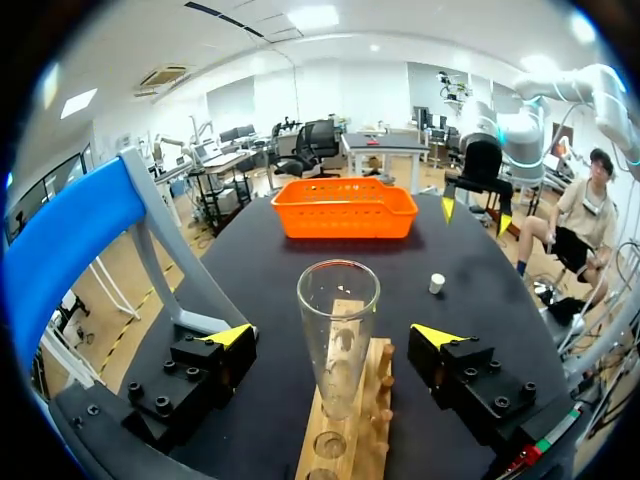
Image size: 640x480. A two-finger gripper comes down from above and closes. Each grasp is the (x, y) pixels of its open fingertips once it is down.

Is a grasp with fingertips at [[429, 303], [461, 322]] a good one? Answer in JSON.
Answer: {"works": false, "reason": "misses"}

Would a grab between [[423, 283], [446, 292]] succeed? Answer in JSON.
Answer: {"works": true}

